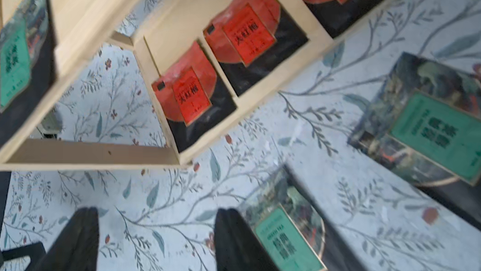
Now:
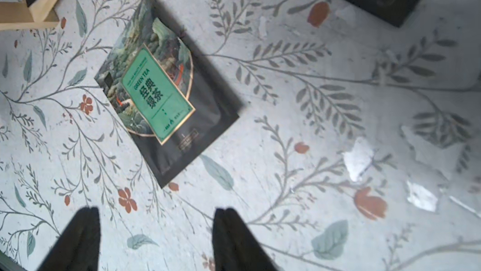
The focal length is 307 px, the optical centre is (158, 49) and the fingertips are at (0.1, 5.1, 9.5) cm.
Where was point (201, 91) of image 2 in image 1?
[332, 254]
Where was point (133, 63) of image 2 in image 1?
[268, 217]
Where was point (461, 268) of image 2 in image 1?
out of view
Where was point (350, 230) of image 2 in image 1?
out of view
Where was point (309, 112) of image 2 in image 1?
out of view
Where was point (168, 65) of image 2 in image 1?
[302, 226]
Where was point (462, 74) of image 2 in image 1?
out of view
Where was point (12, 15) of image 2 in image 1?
[168, 159]
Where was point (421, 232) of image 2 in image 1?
out of view
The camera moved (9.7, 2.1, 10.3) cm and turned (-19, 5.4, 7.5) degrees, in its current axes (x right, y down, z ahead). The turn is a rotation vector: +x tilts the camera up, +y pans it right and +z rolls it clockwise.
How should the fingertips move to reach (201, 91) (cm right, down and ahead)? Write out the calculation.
Same point in image 1: (332, 254)
Lens distortion: small
Corrected for the turn = (332, 254) rotated by (19, -5.4, -7.5) degrees = (291, 107)
Disparity in x = 291 − 201 = 90 px
Pixels from centre = 291 − 158 = 133 px
Depth = (focal length × move right − pixels from centre × move ahead) ÷ disparity = (307 × 9.7 − 133 × 10.3) ÷ 90 = (2977.9 − 1369.9) ÷ 90 = 1608 ÷ 90 = 17.9 cm
Right of the camera = (x − centre x) × depth ÷ focal length = (201 − 158) × 17.9 ÷ 307 = 2.5 cm
Down from the camera = (y − centre y) × depth ÷ focal length = (91 − 49) × 17.9 ÷ 307 = 2.4 cm
Offset = (right, down, depth) − fingertips = (2.5, 2.4, 17.9) − (0.1, 5.1, 9.5) = (2.4, -2.7, 8.4) cm
Between the fingers? no
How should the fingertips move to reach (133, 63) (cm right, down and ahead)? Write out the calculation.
Same point in image 1: (268, 217)
Lens distortion: small
Corrected for the turn = (268, 217) rotated by (19, -5.4, -7.5) degrees = (239, 87)
Disparity in x = 239 − 133 = 106 px
Pixels from centre = 239 − 158 = 81 px
Depth = (focal length × move right − pixels from centre × move ahead) ÷ disparity = (307 × 9.7 − 81 × 10.3) ÷ 106 = (2977.9 − 834.3) ÷ 106 = 2143.6 ÷ 106 = 20.2 cm
Right of the camera = (x − centre x) × depth ÷ focal length = (133 − 158) × 20.2 ÷ 307 = -1.6 cm
Down from the camera = (y − centre y) × depth ÷ focal length = (63 − 49) × 20.2 ÷ 307 = 0.9 cm
Offset = (right, down, depth) − fingertips = (-1.6, 0.9, 20.2) − (0.1, 5.1, 9.5) = (-1.7, -4.2, 10.7) cm
Between the fingers? no
